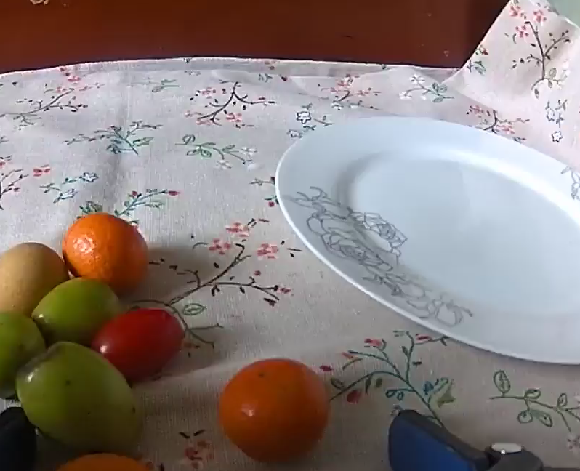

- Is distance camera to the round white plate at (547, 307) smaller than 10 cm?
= no
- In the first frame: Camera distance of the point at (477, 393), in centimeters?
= 17.5
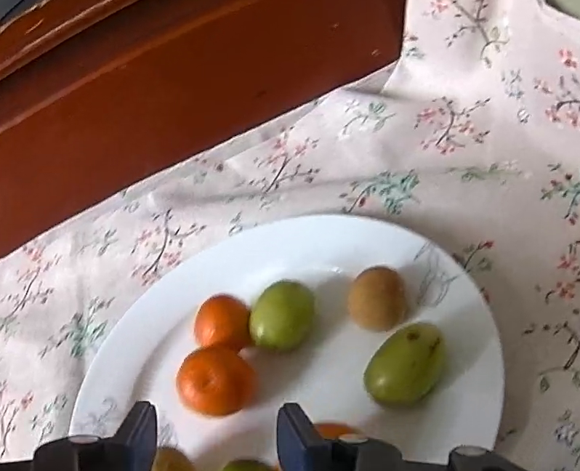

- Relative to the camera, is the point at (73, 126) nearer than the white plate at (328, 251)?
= no
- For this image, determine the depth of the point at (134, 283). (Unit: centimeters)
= 33.5
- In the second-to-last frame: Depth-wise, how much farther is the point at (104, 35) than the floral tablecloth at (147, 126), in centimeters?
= 4.9
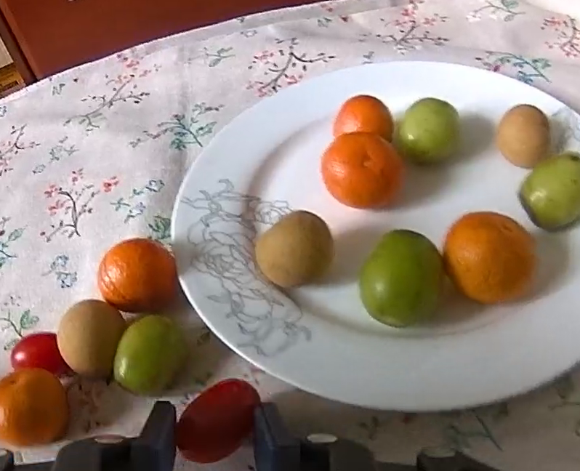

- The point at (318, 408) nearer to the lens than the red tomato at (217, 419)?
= no
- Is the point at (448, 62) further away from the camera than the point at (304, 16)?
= no
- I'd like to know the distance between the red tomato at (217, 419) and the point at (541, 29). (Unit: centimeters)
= 33.1
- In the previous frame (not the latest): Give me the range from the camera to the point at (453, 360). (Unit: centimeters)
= 21.5
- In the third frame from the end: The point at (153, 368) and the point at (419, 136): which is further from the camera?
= point at (419, 136)
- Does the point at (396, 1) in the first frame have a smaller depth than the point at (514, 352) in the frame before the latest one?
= no
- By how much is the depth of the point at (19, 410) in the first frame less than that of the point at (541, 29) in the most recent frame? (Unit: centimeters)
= 20.1
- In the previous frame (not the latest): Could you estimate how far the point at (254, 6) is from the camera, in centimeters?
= 33.2
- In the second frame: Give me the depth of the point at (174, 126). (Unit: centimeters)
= 37.3
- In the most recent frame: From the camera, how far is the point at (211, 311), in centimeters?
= 19.7
